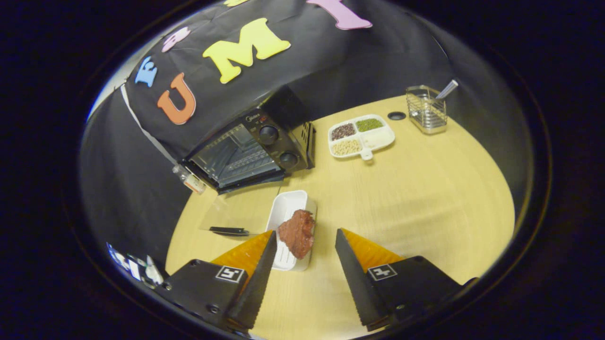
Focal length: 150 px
camera to the toaster oven @ <251, 148> distance pls
Answer in a sentence.
As far as I can tell, the toaster oven @ <251, 148> is 19.8 inches from the camera.

camera to the spot at pixel <223, 267> distance pls
Answer in a sentence.
As far as I can tell, the spot at pixel <223, 267> is 2.5 inches from the camera.

camera to the spot at pixel <305, 178> distance pls
Answer in a sentence.
As far as I can tell, the spot at pixel <305, 178> is 13.5 inches from the camera.

camera to the white tray @ <285, 213> distance pls
Answer in a sentence.
As far as I can tell, the white tray @ <285, 213> is 10.7 inches from the camera.

camera to the spot at pixel <315, 145> distance pls
Answer in a sentence.
As far as I can tell, the spot at pixel <315, 145> is 16.1 inches from the camera.

camera to the spot at pixel <368, 176> distance pls
Answer in a sentence.
As far as I can tell, the spot at pixel <368, 176> is 10.8 inches from the camera.

